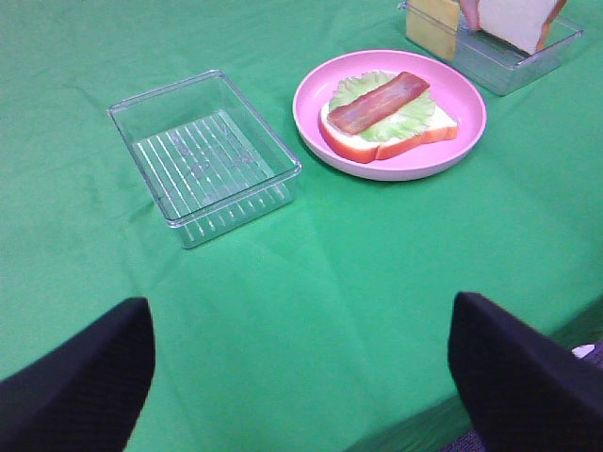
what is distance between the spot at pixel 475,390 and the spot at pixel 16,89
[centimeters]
66.6 centimeters
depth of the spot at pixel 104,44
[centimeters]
66.7 centimeters
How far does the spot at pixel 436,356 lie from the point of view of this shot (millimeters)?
364 millimeters
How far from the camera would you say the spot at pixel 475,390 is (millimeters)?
107 millimeters
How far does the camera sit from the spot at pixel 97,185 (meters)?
0.490 meters
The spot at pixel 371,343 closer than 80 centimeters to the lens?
yes
